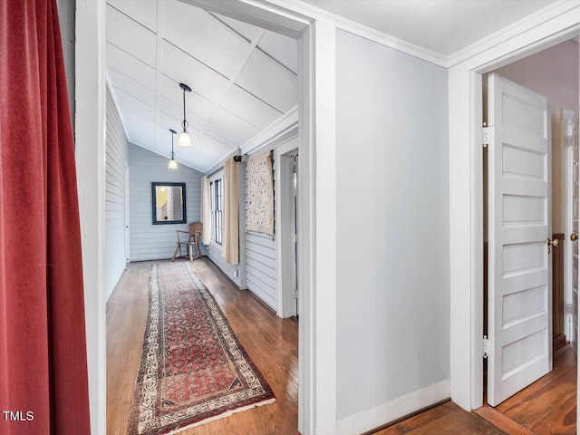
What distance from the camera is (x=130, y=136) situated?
20.2 feet

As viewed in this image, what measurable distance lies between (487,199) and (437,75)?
0.85 metres

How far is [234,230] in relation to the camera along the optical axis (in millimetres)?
4309

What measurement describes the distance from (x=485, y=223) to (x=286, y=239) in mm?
1933

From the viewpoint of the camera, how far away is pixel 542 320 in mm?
2000

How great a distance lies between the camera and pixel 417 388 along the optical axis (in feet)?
5.61

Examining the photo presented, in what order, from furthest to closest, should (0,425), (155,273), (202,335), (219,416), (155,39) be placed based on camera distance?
(155,273) > (202,335) > (155,39) > (219,416) > (0,425)

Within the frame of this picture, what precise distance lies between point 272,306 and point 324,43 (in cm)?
290

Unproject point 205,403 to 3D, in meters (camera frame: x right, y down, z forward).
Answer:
(-0.53, 1.17, 1.79)

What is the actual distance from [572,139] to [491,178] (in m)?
1.39

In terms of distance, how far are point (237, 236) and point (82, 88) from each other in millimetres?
3446

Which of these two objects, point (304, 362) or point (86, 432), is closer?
point (86, 432)

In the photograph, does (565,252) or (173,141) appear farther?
(173,141)

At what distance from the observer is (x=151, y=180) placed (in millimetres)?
6914

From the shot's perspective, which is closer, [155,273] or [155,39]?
[155,39]

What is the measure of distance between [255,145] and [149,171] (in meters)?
4.25

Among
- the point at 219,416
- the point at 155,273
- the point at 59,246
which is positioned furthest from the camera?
the point at 155,273

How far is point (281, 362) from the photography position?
2307 millimetres

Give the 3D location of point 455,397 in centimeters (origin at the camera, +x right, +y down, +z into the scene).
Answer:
(104, 113, 180)

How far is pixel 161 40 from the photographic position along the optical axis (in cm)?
228

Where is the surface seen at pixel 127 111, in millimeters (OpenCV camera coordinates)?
(-2614, -1697, 4586)

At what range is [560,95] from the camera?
2.38 m

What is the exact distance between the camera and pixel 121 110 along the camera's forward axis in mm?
4582
